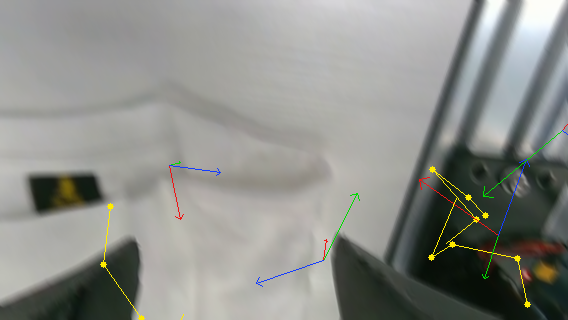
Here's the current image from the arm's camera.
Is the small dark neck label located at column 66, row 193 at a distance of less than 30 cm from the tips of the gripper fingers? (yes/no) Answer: Yes
